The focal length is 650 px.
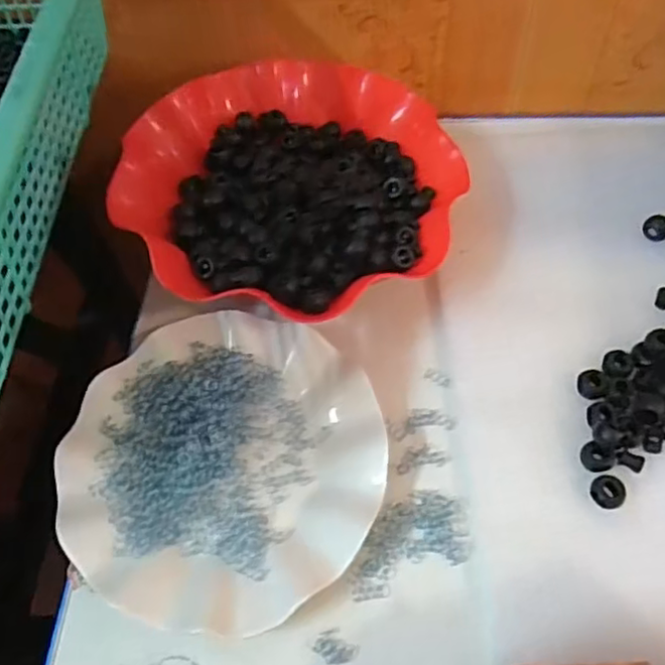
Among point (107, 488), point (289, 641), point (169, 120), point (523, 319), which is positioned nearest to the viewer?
point (289, 641)

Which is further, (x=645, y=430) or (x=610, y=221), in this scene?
(x=610, y=221)

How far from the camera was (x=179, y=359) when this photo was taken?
1.347ft

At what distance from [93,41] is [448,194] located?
0.243 metres

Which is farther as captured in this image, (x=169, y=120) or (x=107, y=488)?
(x=169, y=120)

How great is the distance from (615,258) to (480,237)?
3.58 inches

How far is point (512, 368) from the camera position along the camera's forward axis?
406 mm

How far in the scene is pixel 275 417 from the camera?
0.399 meters

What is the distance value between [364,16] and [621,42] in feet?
0.624

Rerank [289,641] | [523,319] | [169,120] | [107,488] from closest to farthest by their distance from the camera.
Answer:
[289,641], [107,488], [523,319], [169,120]

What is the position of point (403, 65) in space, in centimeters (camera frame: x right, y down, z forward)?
(5.6, -20.9, 51.3)

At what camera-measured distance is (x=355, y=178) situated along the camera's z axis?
443 millimetres

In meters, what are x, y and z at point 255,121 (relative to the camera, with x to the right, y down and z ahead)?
(-0.058, -0.158, 0.490)

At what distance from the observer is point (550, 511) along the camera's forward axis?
1.167 feet

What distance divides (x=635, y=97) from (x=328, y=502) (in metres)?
0.397

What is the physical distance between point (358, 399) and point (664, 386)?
0.176 meters

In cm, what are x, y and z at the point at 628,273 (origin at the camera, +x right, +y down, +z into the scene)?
(19.7, -3.9, 43.4)

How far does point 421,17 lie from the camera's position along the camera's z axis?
0.477 m

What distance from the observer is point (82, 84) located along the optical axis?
389mm

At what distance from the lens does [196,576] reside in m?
0.347

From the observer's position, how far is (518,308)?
1.408ft

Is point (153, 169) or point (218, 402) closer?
point (218, 402)

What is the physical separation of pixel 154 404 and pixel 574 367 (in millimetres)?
255
